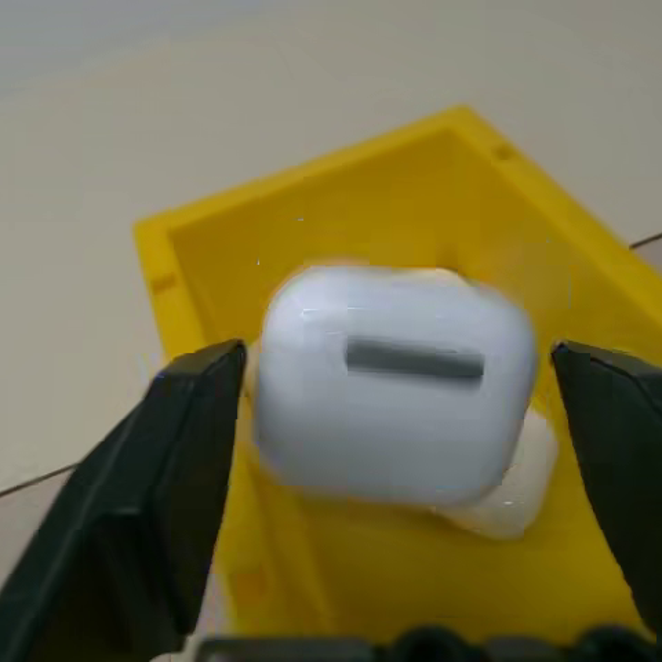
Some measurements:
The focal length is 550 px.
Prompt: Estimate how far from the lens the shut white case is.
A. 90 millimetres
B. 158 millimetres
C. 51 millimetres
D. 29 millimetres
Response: A

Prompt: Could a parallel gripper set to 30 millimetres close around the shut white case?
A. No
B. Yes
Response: A

